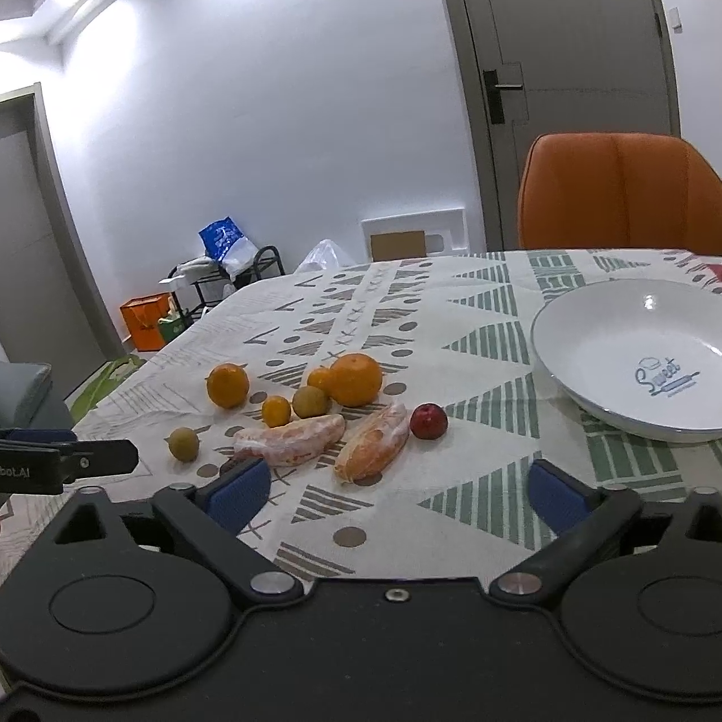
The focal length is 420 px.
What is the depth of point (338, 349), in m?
0.401
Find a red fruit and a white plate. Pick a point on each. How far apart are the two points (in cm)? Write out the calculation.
Red fruit: at (430, 420), depth ≈ 27.7 cm
White plate: at (668, 361), depth ≈ 28.9 cm
Offset across the image ≈ 20.0 cm
Depth offset = 28.9 − 27.7 = 1.2 cm
Straight-line distance = √(offset across the image² + depth offset²) = √(20.0² + 1.2²) = 20.0 cm
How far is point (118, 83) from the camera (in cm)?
162.7
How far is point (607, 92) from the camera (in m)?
1.269
